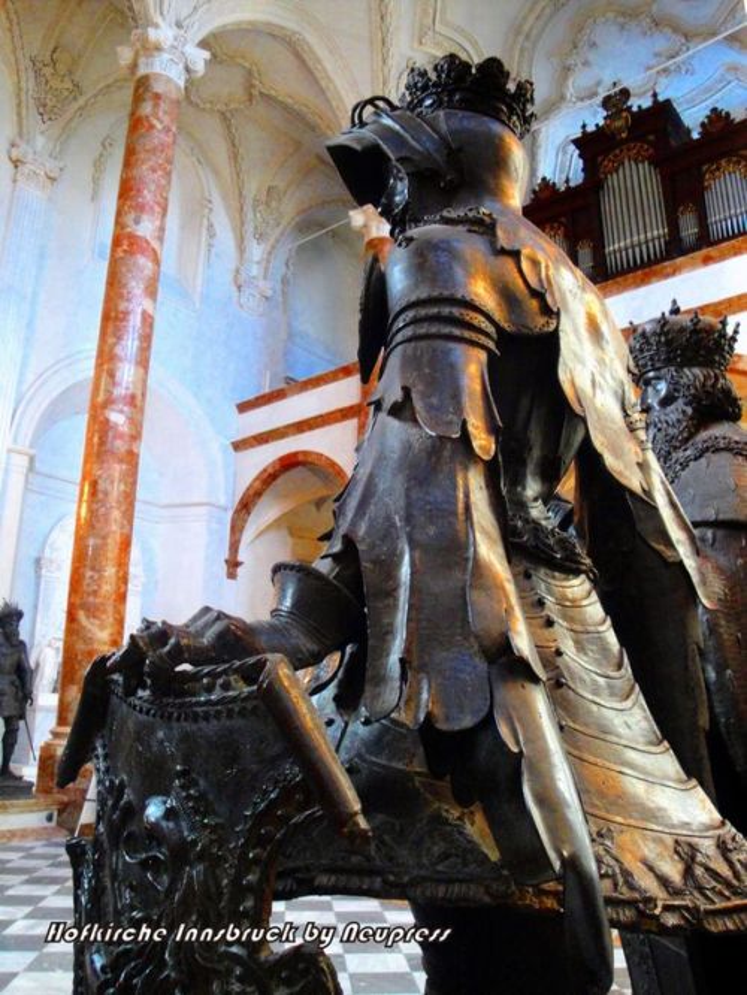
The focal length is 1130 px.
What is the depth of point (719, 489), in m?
3.44
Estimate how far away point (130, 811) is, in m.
1.99
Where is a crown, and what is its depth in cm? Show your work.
Position in the image: (471, 91)
Edge pixels: (405, 81), (534, 102)
Apparent size = sqrt((534 - 405)**2 + (102 - 81)**2) = 131 px
True size ~ 31.4 cm
Depth = focal length * true size / apparent size = 1130 * 31.4 / 131 = 270.9 cm
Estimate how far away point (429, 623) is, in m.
2.08
